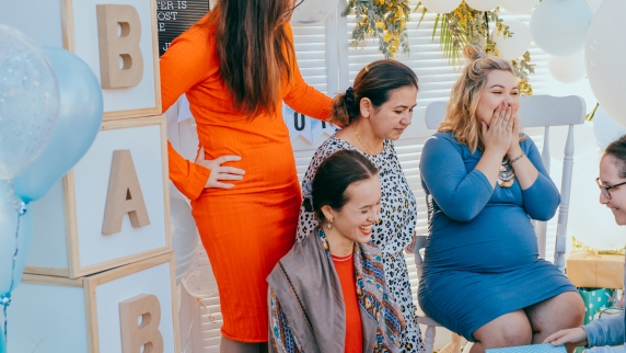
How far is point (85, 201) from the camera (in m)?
1.68
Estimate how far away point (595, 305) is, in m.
3.43
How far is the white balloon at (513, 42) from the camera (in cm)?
328.5
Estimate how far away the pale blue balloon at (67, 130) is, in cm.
144.6
